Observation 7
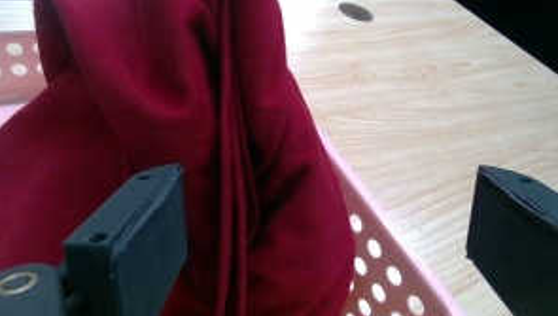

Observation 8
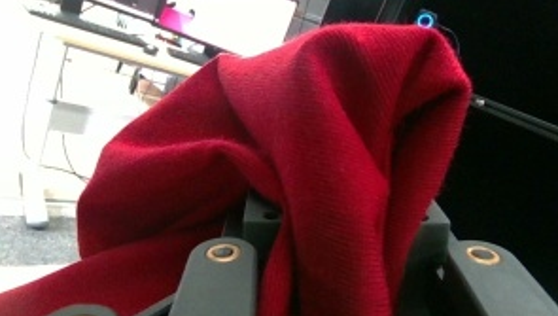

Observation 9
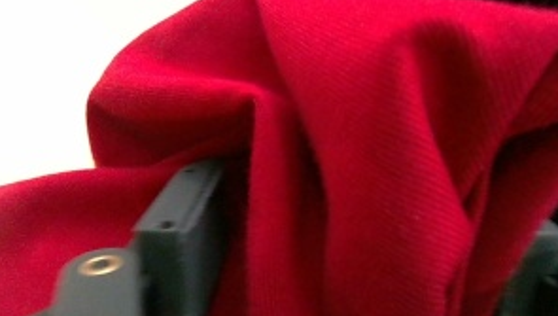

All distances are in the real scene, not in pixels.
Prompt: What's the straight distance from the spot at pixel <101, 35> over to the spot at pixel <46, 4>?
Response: Straight line: 4.0 centimeters.

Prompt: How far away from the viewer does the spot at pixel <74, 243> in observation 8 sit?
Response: Roughly 154.6 centimeters from the viewpoint.

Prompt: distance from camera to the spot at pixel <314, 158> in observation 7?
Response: That's 13.5 centimeters.

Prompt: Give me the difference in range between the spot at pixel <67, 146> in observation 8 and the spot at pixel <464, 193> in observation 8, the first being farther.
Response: 63.3 centimeters.

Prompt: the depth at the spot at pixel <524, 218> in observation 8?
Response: Maybe 123.6 centimeters.

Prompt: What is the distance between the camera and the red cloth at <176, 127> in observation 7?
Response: Estimated at 10.6 centimeters.

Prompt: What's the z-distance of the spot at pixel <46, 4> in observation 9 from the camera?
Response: I'd say 28.0 centimeters.

